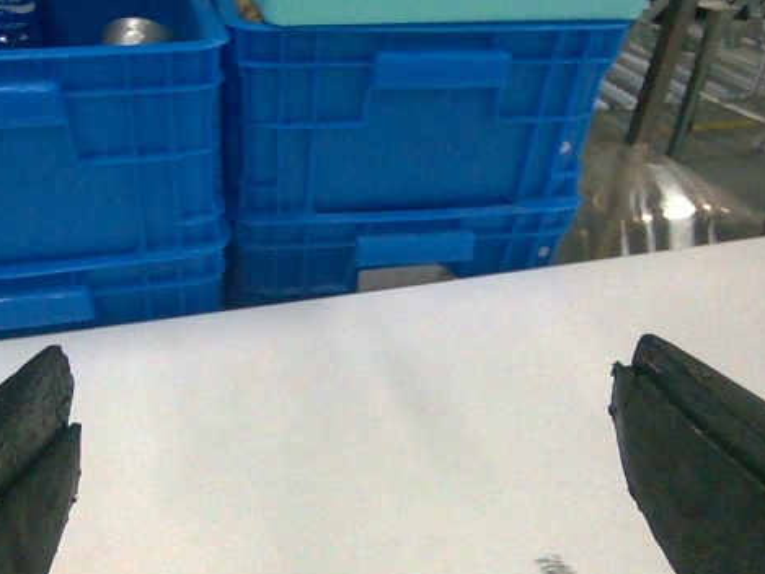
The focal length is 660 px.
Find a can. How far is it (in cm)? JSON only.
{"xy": [134, 30], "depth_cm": 60.9}
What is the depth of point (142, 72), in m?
0.42
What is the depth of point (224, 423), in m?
0.42
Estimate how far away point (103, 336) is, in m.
0.49
